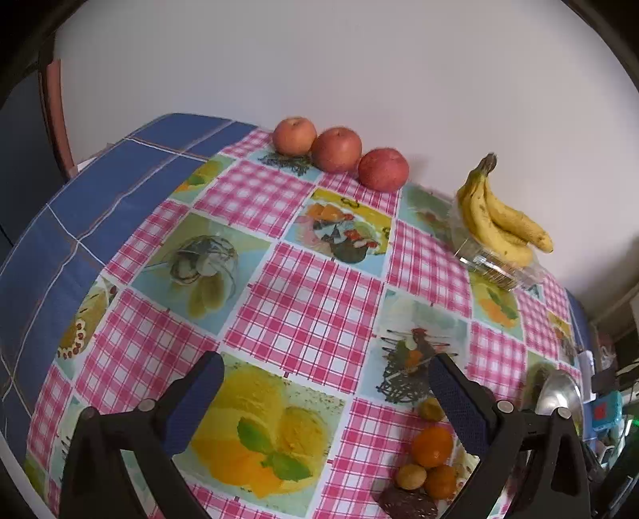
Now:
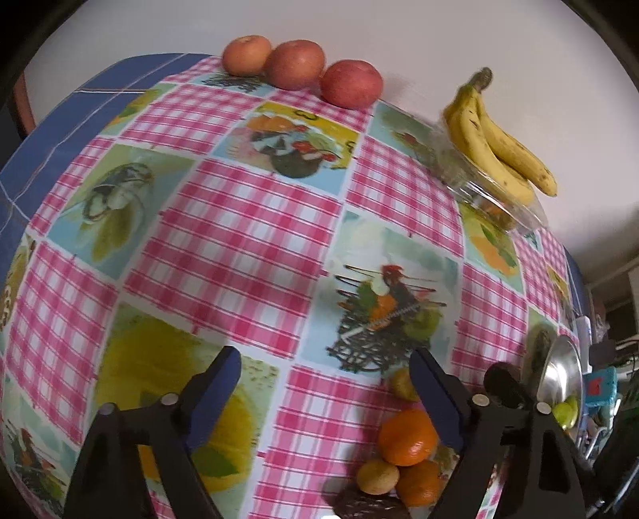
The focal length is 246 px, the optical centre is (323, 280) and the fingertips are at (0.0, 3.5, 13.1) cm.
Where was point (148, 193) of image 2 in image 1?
[234, 266]
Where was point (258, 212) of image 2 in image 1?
[326, 290]
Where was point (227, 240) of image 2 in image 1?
[304, 311]
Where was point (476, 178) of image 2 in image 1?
[482, 252]
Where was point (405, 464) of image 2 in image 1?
[431, 465]
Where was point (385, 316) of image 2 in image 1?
[414, 364]
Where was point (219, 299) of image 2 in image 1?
[302, 353]
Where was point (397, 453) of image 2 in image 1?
[425, 455]
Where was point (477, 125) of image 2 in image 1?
[483, 207]
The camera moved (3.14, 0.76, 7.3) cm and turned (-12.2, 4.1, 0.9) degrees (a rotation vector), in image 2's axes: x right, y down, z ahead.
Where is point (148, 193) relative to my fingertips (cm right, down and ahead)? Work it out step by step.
Same point in image 1: (234, 266)
Lens distortion: too large to triangulate
Depth by eye ~ 14.8 cm
Right of the camera ~ -13.8 cm
Down from the camera ~ -6.9 cm
From the fingertips = (right, down, depth) - fingertips = (-13.8, -6.9, 14.8) - (0.0, 3.5, 13.1) = (-13.8, -10.4, 1.7) cm
Is that point where the fingertips would close? no
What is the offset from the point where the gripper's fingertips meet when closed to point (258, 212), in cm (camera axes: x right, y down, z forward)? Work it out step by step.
Same point in image 1: (326, 290)
Lens distortion: small
With the camera's turn undone = (326, 290) rotated by (12.2, -4.1, -0.9) degrees = (308, 237)
Shift in x = 308 - 258 = 50 px
Pixels from centre = 308 - 323 = -15 px
Depth = (focal length * move right - pixels from centre * move ahead) / shift = (246 * 3.14 - (-15) * 7.3) / 50 = (772.44 - (-109.5)) / 50 = 881.94 / 50 = 17.6 cm
Right of the camera ~ -4.9 cm
Down from the camera ~ -5.1 cm
From the fingertips = (right, down, depth) - fingertips = (-4.9, -5.1, 17.6) - (0.0, 3.5, 13.1) = (-4.9, -8.6, 4.5) cm
Is that point where the fingertips would close? no
